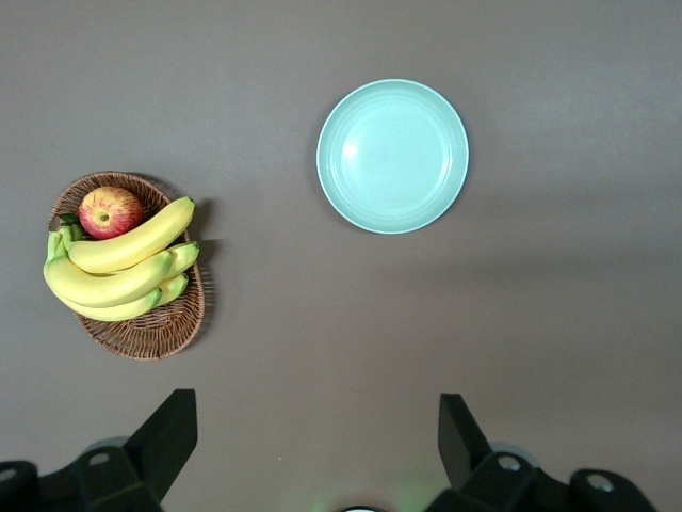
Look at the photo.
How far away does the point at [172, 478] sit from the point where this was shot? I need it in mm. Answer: 128 mm
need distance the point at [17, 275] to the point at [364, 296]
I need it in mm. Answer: 537 mm
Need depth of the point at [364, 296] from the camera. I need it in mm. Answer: 611 mm
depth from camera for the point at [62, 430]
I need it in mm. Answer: 694 mm
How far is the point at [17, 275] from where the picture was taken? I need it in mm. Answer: 633 mm
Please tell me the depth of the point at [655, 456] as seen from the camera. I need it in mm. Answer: 645 mm
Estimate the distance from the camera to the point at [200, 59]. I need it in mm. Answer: 549 mm
